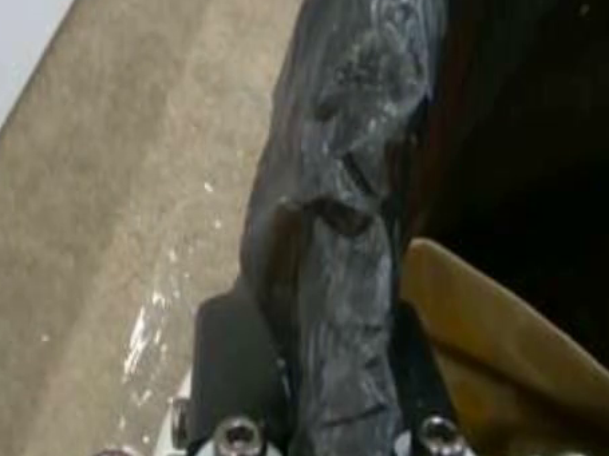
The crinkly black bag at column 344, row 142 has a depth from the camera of 11 cm.
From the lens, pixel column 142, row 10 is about 75 cm away.
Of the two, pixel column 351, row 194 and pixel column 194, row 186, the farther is pixel column 194, row 186.
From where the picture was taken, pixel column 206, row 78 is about 72 cm away.
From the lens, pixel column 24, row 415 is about 51 cm away.
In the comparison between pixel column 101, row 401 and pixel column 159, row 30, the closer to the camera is pixel column 101, row 401.
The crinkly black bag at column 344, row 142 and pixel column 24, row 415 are 49 cm apart.
